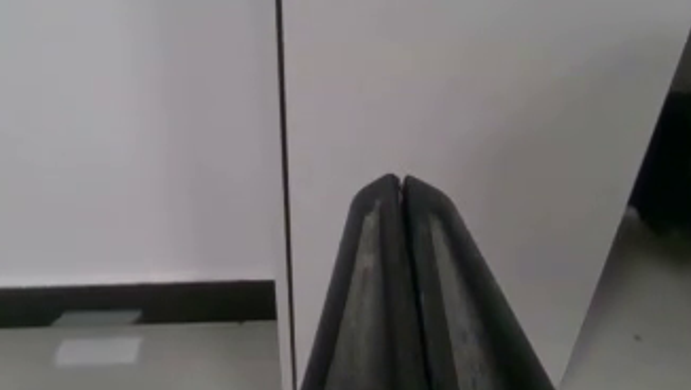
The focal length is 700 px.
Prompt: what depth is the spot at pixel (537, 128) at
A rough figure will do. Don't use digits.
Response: forty-two centimetres

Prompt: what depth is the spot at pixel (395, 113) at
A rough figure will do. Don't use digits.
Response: forty centimetres

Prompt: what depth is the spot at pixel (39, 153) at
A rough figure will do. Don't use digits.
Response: sixty-seven centimetres

